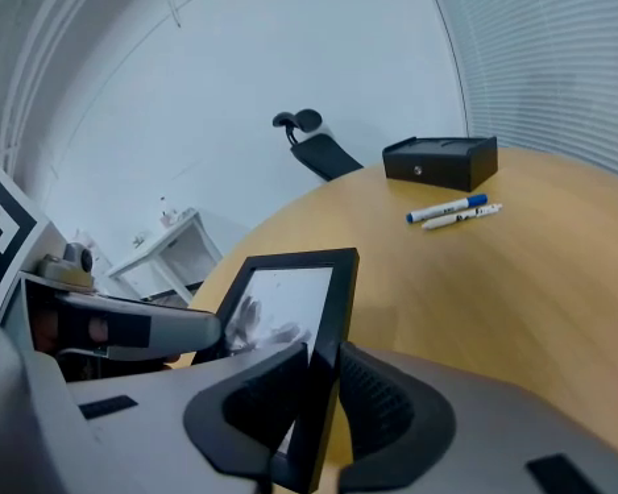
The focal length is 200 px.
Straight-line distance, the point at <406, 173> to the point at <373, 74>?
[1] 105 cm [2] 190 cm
1
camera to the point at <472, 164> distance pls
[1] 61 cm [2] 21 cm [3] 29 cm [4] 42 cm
3
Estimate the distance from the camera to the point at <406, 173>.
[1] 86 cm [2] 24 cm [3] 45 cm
3
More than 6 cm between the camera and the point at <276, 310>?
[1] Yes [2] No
1
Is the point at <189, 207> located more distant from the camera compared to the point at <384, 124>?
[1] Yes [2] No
1
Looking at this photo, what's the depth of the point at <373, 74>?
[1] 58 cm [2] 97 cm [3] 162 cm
2
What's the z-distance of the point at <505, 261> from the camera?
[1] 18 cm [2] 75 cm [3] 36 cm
1
